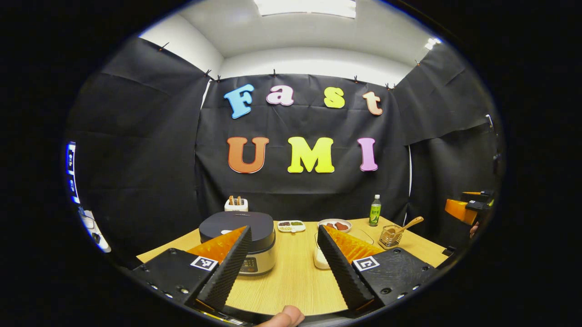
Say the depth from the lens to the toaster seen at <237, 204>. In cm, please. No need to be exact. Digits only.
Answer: 72
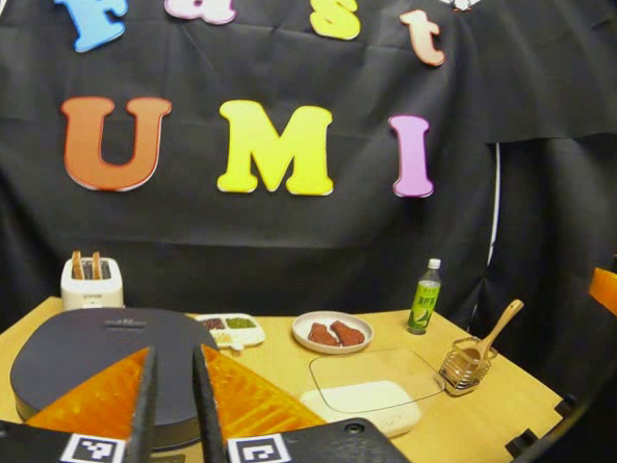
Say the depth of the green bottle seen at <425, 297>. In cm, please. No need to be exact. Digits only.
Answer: 80
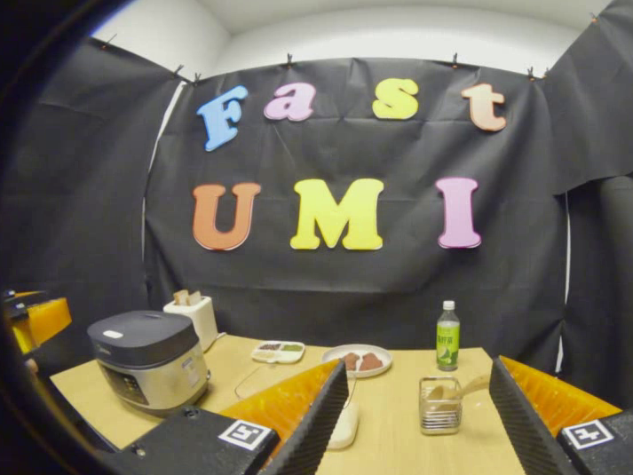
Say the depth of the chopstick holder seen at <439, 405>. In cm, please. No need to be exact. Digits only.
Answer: 36
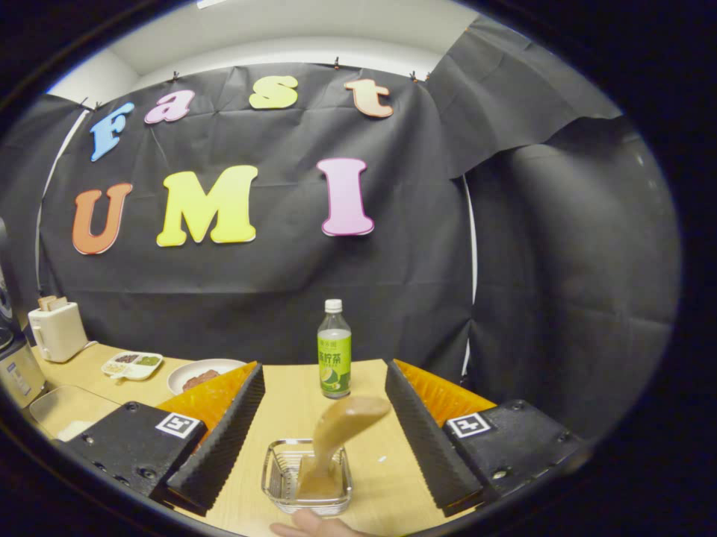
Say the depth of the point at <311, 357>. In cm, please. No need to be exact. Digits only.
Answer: 72
